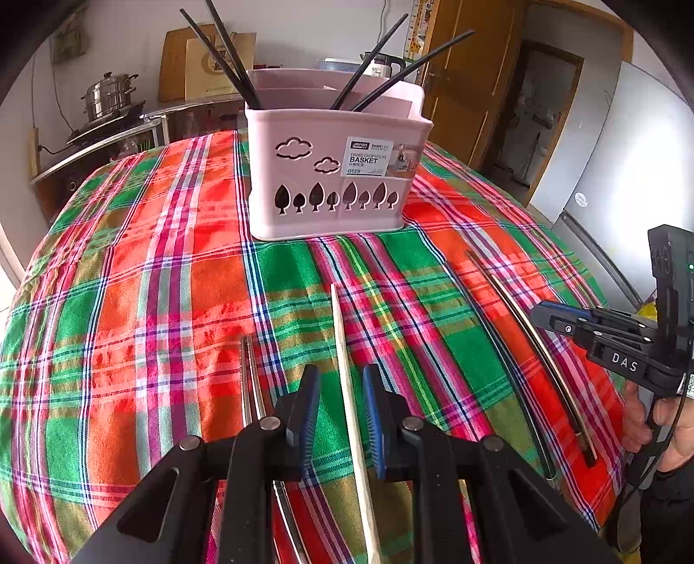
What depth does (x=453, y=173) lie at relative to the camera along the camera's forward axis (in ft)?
1.32

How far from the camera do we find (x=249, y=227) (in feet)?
0.73

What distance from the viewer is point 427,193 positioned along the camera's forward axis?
318mm

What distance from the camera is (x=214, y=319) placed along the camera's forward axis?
15.8 cm

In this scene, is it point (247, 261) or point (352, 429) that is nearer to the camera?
point (352, 429)

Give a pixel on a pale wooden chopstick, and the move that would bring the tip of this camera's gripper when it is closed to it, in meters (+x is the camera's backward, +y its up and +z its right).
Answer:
(338, 321), offset (-0.038, 0.024, -0.003)

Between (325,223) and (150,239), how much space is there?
0.544 feet

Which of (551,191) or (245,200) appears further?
(551,191)

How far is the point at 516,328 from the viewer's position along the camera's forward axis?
192mm

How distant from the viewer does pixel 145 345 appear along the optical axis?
0.14 m

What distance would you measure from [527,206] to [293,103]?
3.10 metres

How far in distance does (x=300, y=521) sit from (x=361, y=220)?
0.756 ft

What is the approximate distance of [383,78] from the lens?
0.20 meters

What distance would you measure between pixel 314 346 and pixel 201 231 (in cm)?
15.0

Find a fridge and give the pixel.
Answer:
[624, 181]

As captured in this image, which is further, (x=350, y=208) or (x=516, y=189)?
(x=516, y=189)

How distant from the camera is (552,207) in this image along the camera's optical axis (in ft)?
6.59

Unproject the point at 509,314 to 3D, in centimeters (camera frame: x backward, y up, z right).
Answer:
(-20.1, -0.9, 14.5)

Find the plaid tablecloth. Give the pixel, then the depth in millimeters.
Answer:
(174, 268), 177 millimeters

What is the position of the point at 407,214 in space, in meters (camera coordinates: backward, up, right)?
(-0.271, 0.096, 0.068)

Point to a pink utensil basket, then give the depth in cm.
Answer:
[329, 174], 18.9 cm

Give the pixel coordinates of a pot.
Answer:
(108, 93)
